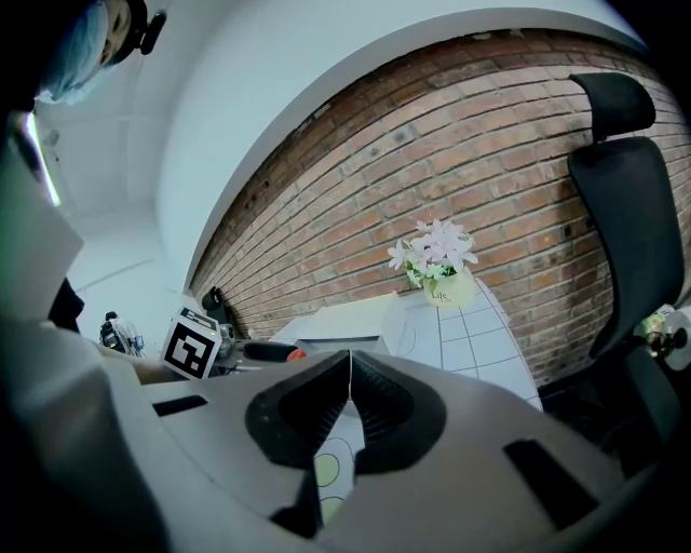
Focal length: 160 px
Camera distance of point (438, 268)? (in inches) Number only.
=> 11.4
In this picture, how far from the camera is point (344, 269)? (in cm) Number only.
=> 59.9
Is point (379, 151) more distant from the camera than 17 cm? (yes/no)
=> Yes
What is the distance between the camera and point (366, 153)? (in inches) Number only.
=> 16.8
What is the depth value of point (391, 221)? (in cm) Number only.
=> 47.0
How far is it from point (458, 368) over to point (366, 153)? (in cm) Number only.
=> 56.4
